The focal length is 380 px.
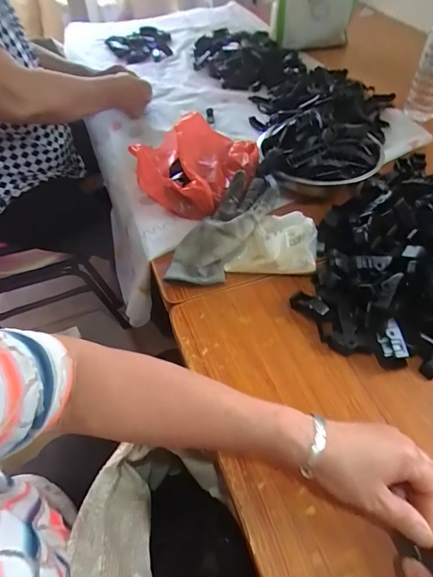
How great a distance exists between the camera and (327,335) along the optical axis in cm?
47.5

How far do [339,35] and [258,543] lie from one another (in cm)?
118.8

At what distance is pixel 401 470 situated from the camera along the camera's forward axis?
12.35 inches

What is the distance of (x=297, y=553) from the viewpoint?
0.338 m

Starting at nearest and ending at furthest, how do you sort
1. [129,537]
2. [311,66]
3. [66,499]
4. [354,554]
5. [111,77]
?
[354,554]
[129,537]
[66,499]
[111,77]
[311,66]

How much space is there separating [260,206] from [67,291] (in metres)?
0.657

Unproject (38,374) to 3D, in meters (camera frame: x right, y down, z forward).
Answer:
(-0.133, 0.064, 0.284)

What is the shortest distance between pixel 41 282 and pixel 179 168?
0.533 m

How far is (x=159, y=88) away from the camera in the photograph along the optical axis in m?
0.935

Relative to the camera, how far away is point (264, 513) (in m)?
0.357

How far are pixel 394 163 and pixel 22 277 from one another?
0.863 meters

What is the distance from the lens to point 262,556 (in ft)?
1.115

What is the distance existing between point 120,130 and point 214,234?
1.409 feet

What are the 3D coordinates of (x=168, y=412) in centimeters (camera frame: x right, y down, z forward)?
(-4.1, 10.4, 32.0)

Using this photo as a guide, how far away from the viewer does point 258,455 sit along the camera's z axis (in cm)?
39.2

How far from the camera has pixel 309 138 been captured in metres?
0.620

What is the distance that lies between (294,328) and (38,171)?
2.145 ft

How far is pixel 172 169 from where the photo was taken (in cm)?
64.0

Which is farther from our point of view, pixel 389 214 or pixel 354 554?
pixel 389 214

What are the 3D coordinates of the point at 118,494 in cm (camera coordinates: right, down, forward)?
(-10.7, 22.6, 41.7)

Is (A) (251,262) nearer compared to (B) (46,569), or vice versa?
(B) (46,569)

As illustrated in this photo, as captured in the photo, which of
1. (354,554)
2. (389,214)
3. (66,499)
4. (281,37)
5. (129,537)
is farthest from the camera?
(281,37)

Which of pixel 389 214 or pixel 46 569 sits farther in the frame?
pixel 389 214
